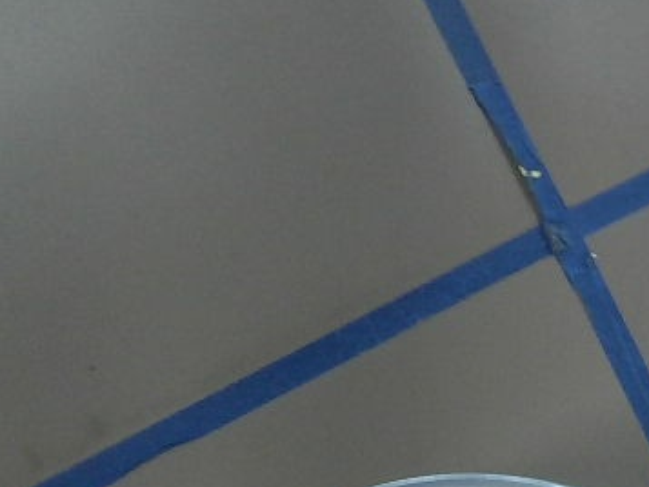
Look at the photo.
Question: Please tell me the depth of pixel (269,353) as seen from the camera. I need it in inches.
Answer: approximately 9.7 inches

Question: From this vantage point, how far off is pixel (129,233) (inches)?
Answer: approximately 9.7 inches

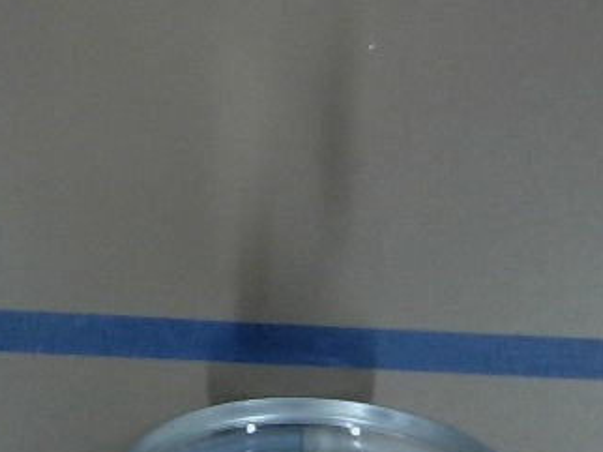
Question: Please tell me the depth of pixel (109,203) as seen from the camera. I need it in inches.
Answer: approximately 7.6 inches

Question: From this vantage point, how far off is pixel (570,227) (inches)?
Answer: approximately 8.2 inches

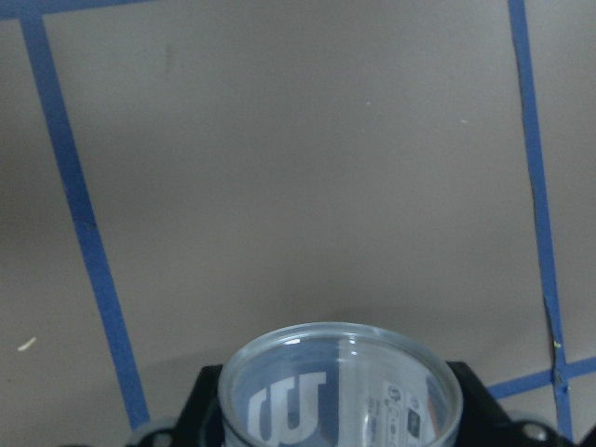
Question: Please tell me the depth of pixel (543,288) as seen from the camera. I need it in inches.
Answer: approximately 9.8 inches

Question: From this vantage point, how far off is pixel (19,253) (inches)?
Answer: approximately 7.8 inches

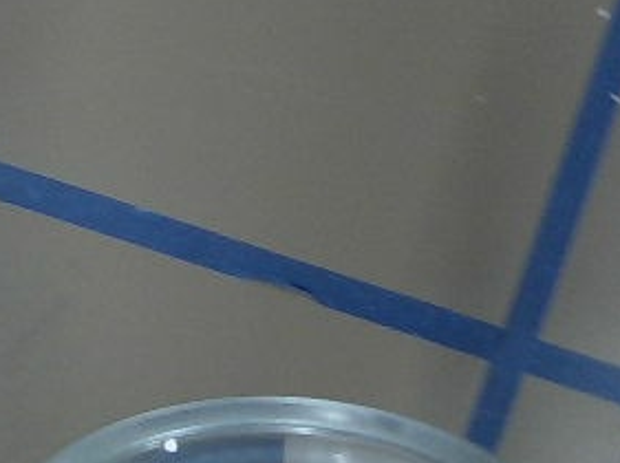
Question: Please tell me the depth of pixel (9,248) as seen from the camera. I need it in inches.
Answer: approximately 10.4 inches

Question: From this vantage point, how far off is pixel (329,128) (inches)?
Answer: approximately 10.7 inches

